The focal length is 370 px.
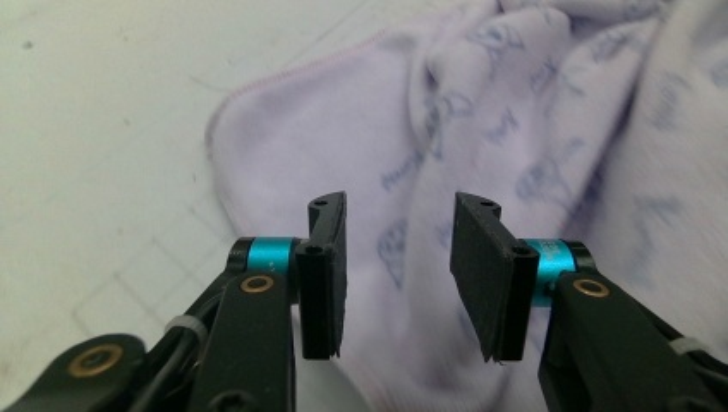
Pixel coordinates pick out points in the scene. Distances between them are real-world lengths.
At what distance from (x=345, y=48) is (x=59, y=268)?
182mm

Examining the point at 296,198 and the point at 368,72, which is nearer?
the point at 296,198

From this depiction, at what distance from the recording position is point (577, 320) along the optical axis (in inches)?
2.48

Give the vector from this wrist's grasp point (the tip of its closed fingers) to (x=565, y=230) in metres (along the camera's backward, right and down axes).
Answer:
(-0.011, 0.057, 0.002)

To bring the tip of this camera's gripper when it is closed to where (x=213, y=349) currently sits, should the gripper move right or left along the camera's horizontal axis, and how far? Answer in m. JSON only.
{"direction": "left", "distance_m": 0.033}

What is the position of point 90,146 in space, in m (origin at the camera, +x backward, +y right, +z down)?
(-0.185, -0.137, -0.029)

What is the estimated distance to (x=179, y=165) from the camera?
0.179 metres

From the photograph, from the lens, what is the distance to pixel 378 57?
21.0 centimetres

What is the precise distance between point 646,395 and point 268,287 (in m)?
0.060

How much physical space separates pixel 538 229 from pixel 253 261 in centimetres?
9.7

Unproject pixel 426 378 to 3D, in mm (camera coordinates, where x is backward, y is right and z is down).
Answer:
(-106, 18, 50)

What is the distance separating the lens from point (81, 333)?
13.9 centimetres

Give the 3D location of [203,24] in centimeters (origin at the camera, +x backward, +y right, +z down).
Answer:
(-23.6, -10.2, -11.5)

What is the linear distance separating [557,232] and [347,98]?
0.123 m

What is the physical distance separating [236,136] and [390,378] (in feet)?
0.430

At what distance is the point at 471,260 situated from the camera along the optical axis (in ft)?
0.299

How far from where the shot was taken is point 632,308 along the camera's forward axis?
64mm

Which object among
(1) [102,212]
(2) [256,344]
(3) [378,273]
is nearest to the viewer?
(2) [256,344]

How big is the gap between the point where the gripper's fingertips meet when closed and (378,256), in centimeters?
4.0

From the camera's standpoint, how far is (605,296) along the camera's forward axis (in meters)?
0.068

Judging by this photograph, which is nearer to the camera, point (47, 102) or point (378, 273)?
point (378, 273)

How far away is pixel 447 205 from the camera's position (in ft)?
0.432

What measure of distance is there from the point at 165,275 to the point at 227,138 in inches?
2.74

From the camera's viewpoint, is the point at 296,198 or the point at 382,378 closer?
the point at 382,378

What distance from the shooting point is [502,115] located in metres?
0.157

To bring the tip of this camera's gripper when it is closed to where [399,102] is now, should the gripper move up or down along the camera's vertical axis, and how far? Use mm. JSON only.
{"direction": "up", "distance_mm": 61}

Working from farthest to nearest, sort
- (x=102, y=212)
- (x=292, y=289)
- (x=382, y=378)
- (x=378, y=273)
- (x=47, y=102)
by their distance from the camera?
(x=47, y=102), (x=102, y=212), (x=378, y=273), (x=382, y=378), (x=292, y=289)
